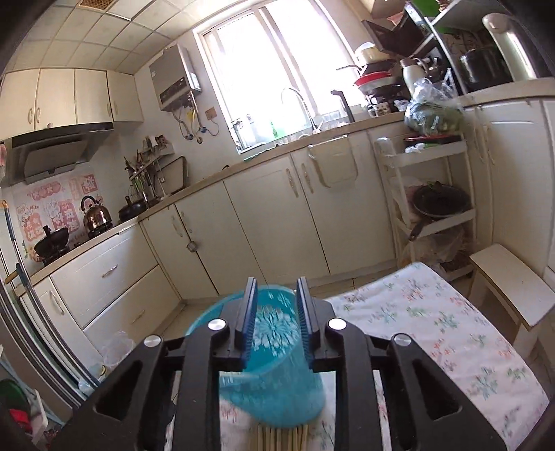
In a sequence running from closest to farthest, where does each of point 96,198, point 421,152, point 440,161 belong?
point 421,152, point 440,161, point 96,198

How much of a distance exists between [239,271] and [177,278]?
52.9 centimetres

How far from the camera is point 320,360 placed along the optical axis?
63mm

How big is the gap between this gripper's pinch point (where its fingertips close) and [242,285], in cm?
123.7

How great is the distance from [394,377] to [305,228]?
1.04 m

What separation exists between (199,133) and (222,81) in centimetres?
49.3

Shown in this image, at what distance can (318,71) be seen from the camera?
4.215ft

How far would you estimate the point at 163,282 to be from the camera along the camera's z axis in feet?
4.48

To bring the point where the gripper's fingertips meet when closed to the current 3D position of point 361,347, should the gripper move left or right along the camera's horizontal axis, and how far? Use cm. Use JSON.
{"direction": "right", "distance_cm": 2.7}

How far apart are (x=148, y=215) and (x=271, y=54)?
156.4 cm

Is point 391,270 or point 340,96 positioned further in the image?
point 340,96

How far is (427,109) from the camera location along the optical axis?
528 millimetres

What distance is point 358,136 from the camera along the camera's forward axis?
862 millimetres

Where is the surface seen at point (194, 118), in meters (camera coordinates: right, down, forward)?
(-0.675, -0.915, 1.447)

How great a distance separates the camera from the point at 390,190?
33.68 inches

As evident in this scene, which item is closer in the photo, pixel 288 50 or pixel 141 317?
pixel 141 317

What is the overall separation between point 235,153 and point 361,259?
1.17 meters

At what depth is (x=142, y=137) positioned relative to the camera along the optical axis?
1.58 metres

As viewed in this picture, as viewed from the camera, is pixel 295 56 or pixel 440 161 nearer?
pixel 440 161

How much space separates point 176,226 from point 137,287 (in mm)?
491

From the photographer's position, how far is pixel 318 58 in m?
1.24

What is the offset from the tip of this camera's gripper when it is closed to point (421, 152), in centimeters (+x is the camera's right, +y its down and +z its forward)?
(50.1, -31.7, 45.7)

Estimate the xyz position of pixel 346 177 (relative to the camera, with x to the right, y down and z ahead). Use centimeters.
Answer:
(28.7, -23.1, 85.4)

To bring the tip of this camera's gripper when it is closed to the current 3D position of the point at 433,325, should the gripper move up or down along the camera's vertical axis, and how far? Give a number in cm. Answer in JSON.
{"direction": "down", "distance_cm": 10.9}

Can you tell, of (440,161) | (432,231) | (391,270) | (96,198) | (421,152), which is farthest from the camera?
(96,198)

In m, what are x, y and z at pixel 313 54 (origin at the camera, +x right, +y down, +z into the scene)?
(0.275, -1.402, 1.234)

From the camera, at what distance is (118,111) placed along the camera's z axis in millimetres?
1219
